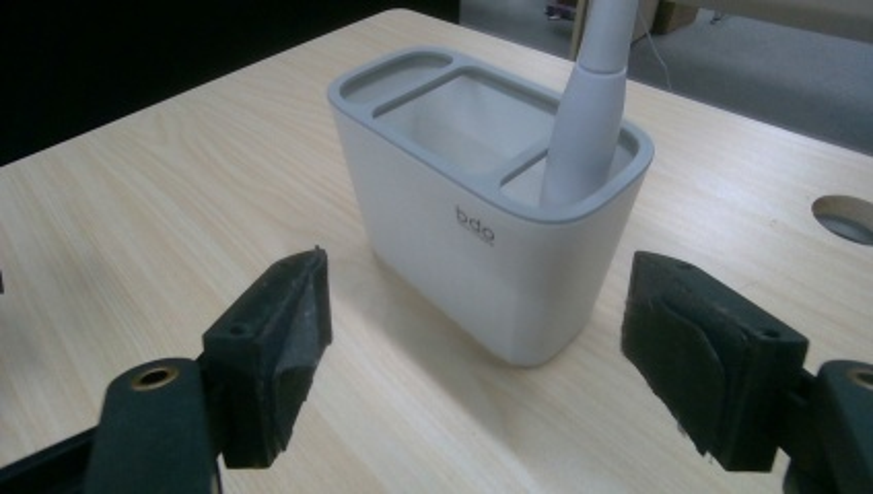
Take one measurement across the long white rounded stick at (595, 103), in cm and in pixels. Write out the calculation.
Real span ≈ 2.0 cm
Edge pixels: (562, 96), (622, 110)
Span in the image = √((622 − 562)² + (110 − 96)²) = 62 px
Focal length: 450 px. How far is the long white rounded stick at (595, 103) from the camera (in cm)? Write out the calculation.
Depth = focal length × real span ÷ span in the image = 450 × 2.0 ÷ 62 = 14.5 cm
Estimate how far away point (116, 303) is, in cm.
27.9
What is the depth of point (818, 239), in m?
0.286
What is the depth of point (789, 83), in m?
1.517
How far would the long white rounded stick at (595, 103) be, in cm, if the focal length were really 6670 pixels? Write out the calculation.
Depth = focal length × real span ÷ span in the image = 6670 × 2.0 ÷ 62 = 215.2 cm
